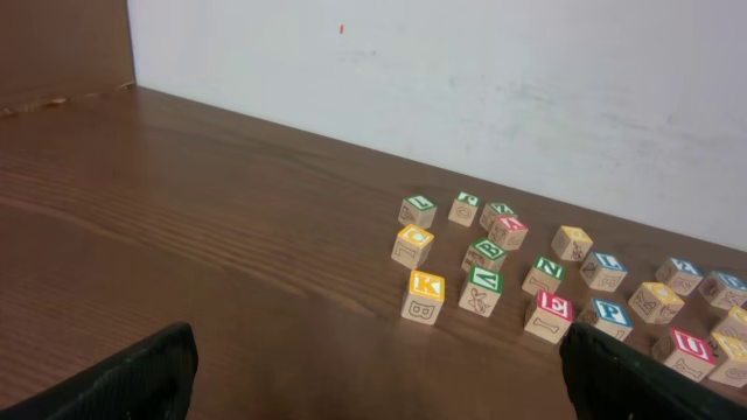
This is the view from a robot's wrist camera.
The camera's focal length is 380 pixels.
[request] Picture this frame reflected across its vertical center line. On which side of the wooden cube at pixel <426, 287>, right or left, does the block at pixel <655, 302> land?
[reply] left
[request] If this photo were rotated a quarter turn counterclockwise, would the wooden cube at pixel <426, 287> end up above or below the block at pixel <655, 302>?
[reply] below
